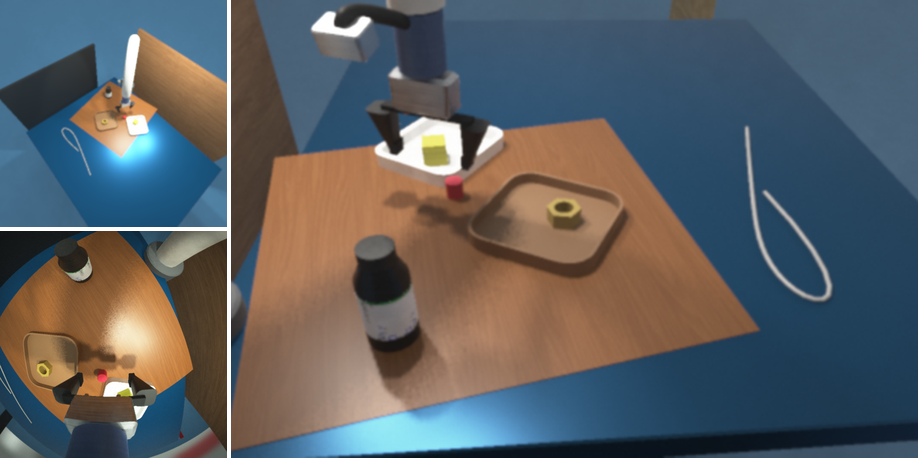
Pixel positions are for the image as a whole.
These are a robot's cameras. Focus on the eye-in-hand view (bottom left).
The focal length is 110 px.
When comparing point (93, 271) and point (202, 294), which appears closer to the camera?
point (93, 271)

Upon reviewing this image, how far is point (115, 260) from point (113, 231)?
3.47 inches

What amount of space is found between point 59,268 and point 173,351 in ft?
1.008

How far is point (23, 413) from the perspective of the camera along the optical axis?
268 millimetres

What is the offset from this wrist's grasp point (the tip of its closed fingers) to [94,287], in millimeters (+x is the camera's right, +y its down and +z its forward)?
(-23, -159, 22)

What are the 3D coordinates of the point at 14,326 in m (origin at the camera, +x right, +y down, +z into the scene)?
(-0.245, -0.046, 0.191)

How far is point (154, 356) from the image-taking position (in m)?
0.226

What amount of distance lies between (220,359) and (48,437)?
799 millimetres

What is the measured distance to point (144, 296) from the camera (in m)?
0.194

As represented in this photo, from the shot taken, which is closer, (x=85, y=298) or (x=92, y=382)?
(x=85, y=298)

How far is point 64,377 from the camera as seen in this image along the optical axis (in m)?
0.225

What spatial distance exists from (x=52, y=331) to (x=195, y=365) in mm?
648

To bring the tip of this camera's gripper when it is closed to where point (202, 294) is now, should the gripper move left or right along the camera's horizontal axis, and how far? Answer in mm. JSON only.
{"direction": "right", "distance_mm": 336}

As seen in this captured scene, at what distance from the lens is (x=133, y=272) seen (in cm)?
18.1

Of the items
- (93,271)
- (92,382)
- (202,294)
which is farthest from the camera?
(202,294)

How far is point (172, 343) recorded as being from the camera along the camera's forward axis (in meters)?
0.221

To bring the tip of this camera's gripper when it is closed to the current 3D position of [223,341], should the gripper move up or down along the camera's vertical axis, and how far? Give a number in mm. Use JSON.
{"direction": "up", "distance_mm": 62}

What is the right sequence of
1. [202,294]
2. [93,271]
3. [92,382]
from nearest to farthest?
[93,271] → [92,382] → [202,294]

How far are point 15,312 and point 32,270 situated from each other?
0.111 meters

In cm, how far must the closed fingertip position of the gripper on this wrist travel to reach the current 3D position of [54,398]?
19.6

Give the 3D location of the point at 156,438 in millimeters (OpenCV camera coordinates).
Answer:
(192, 410, 331)

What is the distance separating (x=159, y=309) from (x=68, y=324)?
0.608 feet

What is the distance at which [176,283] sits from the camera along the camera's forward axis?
1.285 ft

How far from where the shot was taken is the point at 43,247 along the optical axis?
0.998 feet

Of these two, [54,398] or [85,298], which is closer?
[85,298]

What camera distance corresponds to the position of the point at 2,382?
231 mm

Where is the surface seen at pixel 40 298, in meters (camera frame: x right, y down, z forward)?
(-0.155, -0.097, 0.182)
